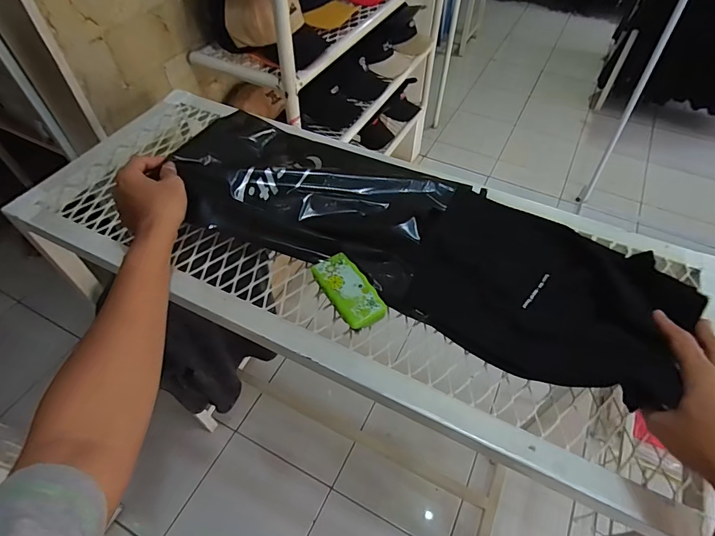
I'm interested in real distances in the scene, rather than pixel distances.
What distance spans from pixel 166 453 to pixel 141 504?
15.5cm

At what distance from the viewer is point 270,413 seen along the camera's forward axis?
4.930ft

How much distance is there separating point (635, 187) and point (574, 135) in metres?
0.494

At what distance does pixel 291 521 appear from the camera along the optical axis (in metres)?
1.310

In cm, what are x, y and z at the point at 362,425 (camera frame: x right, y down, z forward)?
(1.7, 56.7, 147.3)

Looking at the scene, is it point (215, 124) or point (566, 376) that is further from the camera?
point (215, 124)

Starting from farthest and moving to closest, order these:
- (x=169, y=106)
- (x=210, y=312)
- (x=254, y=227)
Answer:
1. (x=169, y=106)
2. (x=254, y=227)
3. (x=210, y=312)

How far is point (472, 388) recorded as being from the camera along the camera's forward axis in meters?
0.462

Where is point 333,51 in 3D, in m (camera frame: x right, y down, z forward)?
(-0.055, -0.496, 0.937)

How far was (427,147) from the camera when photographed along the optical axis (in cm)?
249.4

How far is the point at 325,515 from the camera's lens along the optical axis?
1321 mm

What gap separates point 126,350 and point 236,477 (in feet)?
3.967

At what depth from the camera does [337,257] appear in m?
0.532

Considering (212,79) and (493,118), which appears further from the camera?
(493,118)

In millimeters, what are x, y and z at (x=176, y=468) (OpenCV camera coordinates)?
(-598, 662, 1353)

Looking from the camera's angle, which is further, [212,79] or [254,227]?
[212,79]

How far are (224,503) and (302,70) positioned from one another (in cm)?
131.4

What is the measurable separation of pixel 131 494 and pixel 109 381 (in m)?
1.248

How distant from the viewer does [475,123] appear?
257.9 centimetres

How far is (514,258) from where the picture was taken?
1.811ft

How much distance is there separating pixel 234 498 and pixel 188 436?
258 mm

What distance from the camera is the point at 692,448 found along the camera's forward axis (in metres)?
0.325

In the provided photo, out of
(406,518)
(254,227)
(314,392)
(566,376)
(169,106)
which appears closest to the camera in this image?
(566,376)
